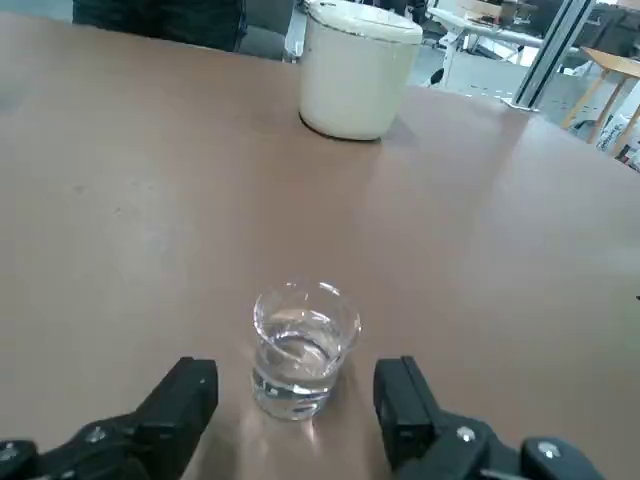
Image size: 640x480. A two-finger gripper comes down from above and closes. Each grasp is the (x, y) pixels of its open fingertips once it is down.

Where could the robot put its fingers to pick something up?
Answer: [[240, 324], [374, 348]]

